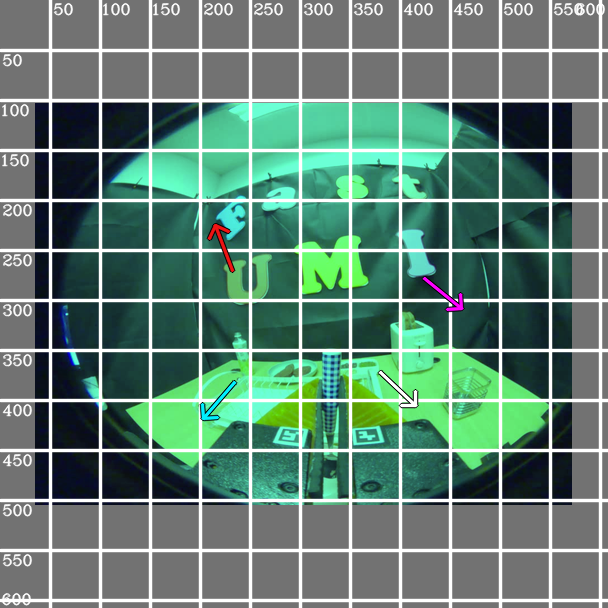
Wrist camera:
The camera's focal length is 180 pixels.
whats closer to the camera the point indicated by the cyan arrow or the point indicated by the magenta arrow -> point indicated by the cyan arrow
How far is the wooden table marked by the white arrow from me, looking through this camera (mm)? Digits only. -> 301
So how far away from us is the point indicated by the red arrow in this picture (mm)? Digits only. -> 1045
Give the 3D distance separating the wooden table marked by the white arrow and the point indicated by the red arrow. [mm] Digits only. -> 1482
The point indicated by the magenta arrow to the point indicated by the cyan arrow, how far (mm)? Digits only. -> 1180
